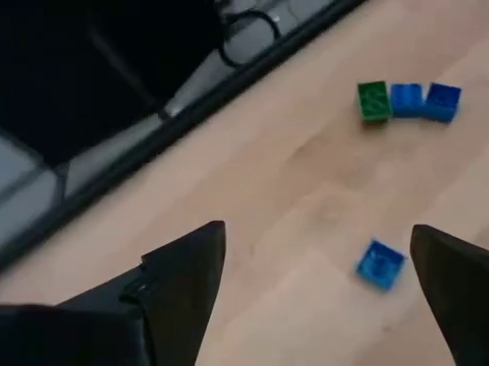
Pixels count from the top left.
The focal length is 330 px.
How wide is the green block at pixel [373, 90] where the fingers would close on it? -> A grasp on the green block at pixel [373, 90] requires a jaw opening of about 0.030m.
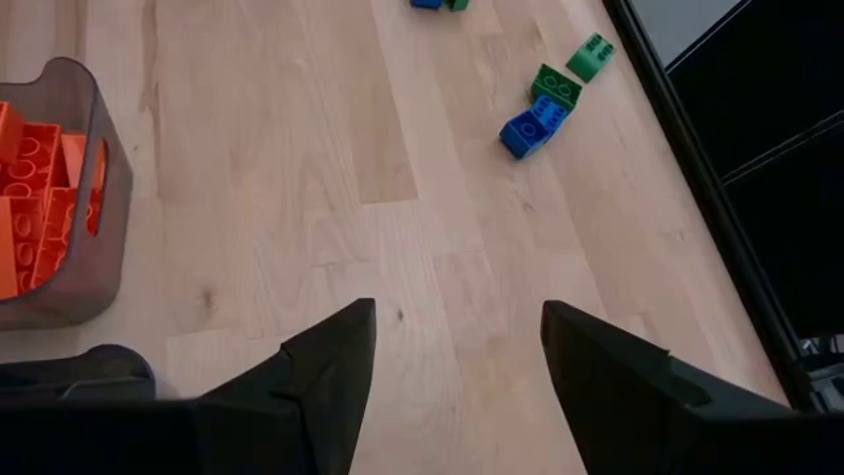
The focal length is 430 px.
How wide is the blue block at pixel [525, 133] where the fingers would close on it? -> A grasp on the blue block at pixel [525, 133] requires a jaw opening of about 0.039m.
